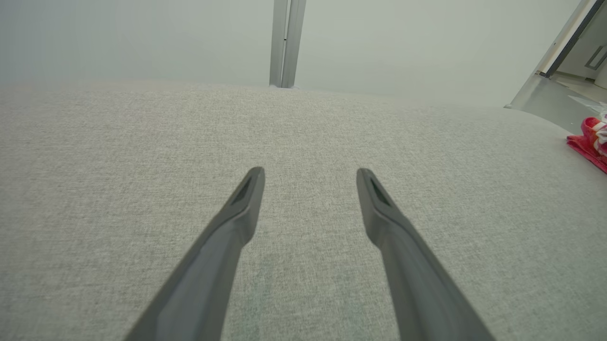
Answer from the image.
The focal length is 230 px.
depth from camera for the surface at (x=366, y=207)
about 0.089m
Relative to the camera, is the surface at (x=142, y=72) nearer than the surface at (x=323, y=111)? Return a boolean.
false
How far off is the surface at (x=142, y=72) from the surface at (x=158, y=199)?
about 0.569m
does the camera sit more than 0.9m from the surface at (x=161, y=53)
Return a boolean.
false
